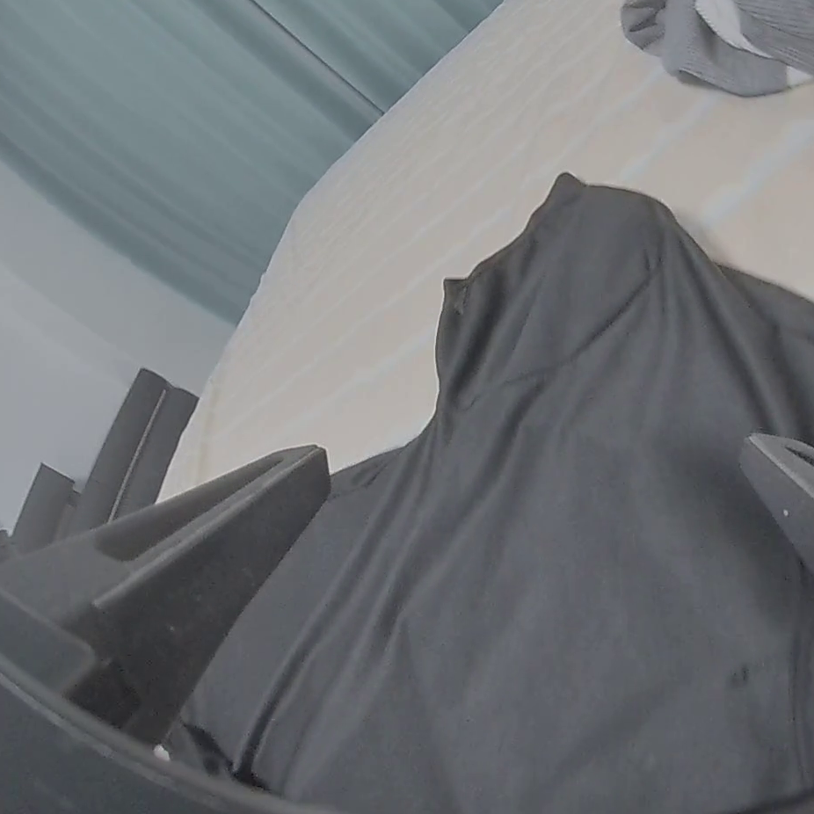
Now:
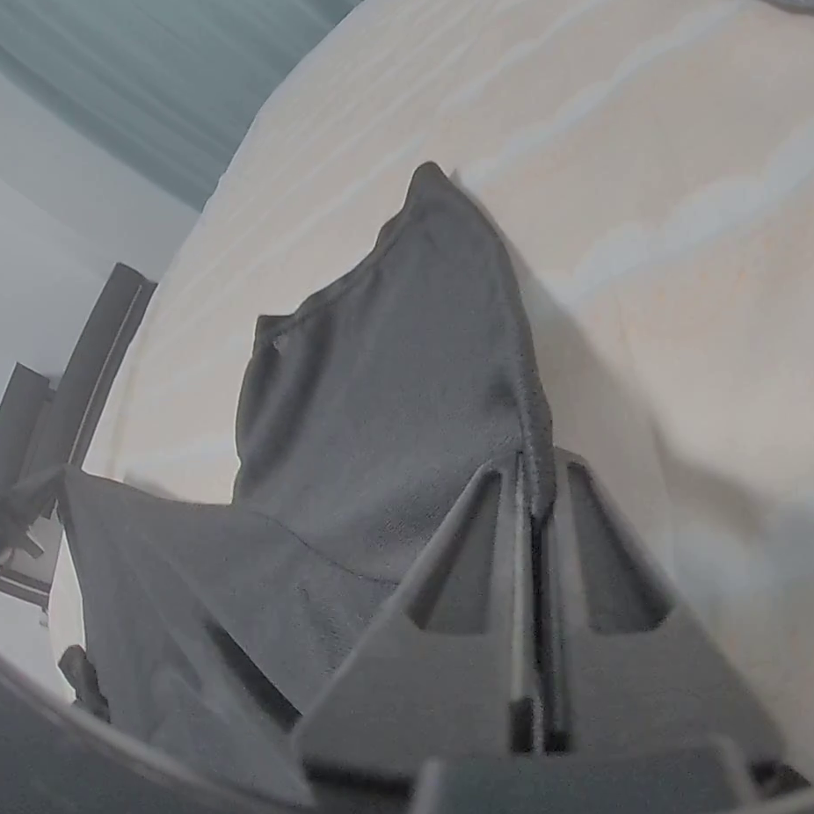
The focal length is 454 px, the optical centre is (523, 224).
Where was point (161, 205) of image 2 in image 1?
[183, 311]
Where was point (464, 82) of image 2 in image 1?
[538, 164]
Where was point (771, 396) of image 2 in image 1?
[763, 265]
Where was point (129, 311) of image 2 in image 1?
[154, 416]
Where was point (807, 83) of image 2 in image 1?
[757, 133]
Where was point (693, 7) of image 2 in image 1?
[690, 101]
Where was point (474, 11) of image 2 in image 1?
[524, 115]
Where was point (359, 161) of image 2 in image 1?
[455, 229]
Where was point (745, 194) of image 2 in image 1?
[734, 190]
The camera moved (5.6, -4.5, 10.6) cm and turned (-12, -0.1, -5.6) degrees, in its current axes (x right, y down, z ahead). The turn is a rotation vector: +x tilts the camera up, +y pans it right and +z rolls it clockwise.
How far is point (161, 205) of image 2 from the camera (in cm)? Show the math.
Match in image 1: (183, 311)
Lens distortion: too large to triangulate
Estimated depth ~ 204.6 cm
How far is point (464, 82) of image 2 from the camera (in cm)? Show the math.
Match in image 1: (538, 164)
Lens distortion: small
With the camera's turn undone = (538, 164) rotated by (12, 0.1, 5.6) degrees = (550, 65)
Disparity in x = 550 - 464 = 86 px
Pixels from centre = 550 - 523 = 27 px
Depth = (focal length * move right - pixels from centre * move ahead) / disparity = (454 * 5.6 - 27 * 10.6) / 86 = (2542.4 - 286.2) / 86 = 2256.2 / 86 = 26.2 cm
